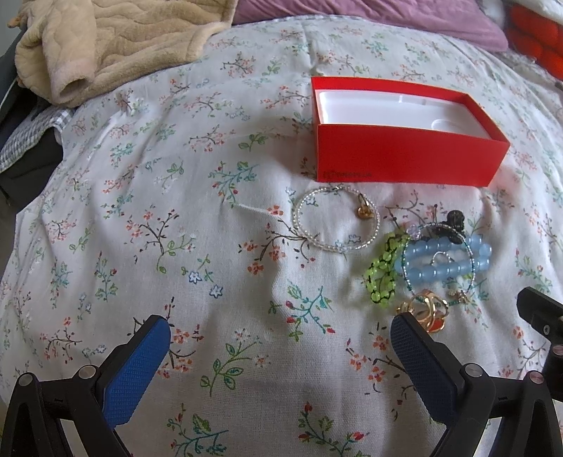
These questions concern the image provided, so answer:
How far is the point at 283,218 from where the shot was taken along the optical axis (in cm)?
18.9

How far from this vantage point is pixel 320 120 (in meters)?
0.172

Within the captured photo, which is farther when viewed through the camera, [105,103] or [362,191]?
[105,103]

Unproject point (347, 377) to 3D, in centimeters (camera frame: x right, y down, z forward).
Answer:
(3.7, 8.1, 13.0)

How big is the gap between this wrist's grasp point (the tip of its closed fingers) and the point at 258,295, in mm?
35

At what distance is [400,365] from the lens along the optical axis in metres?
0.131

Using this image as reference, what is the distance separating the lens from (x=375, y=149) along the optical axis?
181 millimetres

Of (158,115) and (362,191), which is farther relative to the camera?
(158,115)

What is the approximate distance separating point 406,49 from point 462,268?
1.316 ft

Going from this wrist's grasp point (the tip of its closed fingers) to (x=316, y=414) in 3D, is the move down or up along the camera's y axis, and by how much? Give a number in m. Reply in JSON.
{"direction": "down", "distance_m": 0.064}

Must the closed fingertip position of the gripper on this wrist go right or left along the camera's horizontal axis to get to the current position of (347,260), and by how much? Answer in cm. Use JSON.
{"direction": "right", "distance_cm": 4.5}

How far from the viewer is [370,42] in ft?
1.087

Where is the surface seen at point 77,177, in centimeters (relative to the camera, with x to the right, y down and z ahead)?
(-30.5, -8.8, 28.9)

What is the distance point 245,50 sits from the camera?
35.0cm

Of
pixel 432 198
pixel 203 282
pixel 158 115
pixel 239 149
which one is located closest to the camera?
pixel 203 282

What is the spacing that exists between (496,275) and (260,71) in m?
0.402

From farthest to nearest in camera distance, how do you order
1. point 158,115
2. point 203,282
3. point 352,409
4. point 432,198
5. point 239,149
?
point 158,115 → point 239,149 → point 432,198 → point 203,282 → point 352,409

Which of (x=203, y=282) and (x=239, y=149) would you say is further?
(x=239, y=149)

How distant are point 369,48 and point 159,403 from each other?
0.515 meters

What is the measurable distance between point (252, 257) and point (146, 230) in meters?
0.102

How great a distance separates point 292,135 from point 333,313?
175mm

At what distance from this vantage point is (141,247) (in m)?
0.191

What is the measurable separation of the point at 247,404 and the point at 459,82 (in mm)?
509

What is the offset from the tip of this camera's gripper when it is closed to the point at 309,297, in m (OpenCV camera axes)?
(0.017, 0.003, 0.028)

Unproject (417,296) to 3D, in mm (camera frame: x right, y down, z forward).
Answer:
(91, 41, 155)

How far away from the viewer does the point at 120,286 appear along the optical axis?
17.6 centimetres

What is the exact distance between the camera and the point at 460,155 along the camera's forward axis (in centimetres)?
17.3
